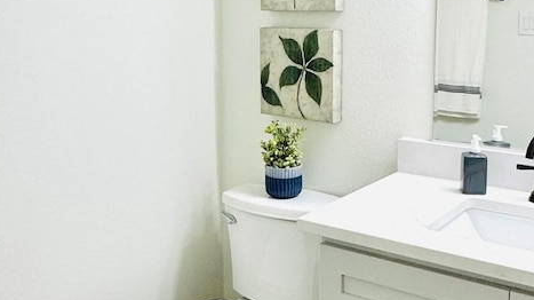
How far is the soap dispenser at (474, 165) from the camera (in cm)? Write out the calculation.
Opposite edges: (474, 135), (474, 195)
Actual size ≈ 16.9 cm
Size in the image = 195 − 135 = 60 px
Focal length ≈ 650 px
Distance = focal length × actual size / size in the image = 650 × 16.9 / 60 = 183.1 cm
